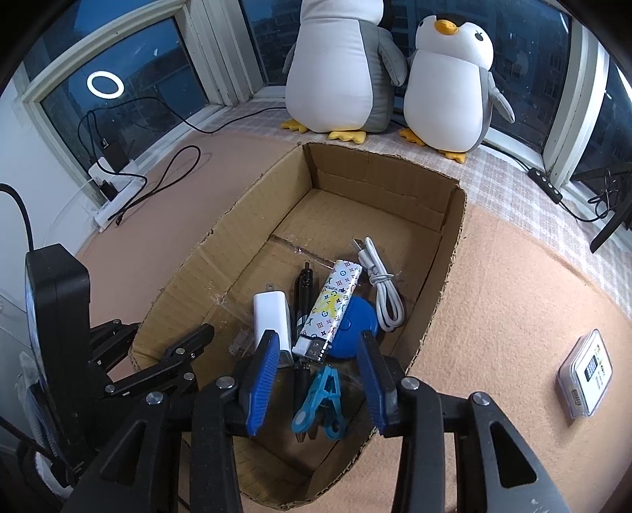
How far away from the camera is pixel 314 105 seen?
0.29 meters

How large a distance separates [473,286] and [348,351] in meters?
0.13

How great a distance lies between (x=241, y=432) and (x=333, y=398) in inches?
3.85

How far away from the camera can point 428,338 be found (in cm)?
17.6

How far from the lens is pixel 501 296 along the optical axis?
0.583 ft

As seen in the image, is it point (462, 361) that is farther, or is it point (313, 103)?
point (313, 103)

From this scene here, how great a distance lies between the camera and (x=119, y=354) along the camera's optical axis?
0.14m

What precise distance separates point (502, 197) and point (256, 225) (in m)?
0.30

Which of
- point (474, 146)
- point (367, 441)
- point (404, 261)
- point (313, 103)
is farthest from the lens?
point (313, 103)

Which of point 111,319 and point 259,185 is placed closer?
point 259,185

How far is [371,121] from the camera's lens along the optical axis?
0.30m

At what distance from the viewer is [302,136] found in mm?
349

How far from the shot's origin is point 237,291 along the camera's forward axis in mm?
220

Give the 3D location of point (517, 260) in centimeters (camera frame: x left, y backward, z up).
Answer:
(-20.9, -19.0, 1.4)

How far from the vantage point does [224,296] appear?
21.9 centimetres

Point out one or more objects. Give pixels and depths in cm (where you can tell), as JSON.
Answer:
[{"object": "small clear case", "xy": [585, 375]}, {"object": "blue clip", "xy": [321, 399], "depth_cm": 14.3}]

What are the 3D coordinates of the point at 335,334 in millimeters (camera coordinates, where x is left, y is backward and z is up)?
(-13, -172, -44)

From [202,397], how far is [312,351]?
0.10m
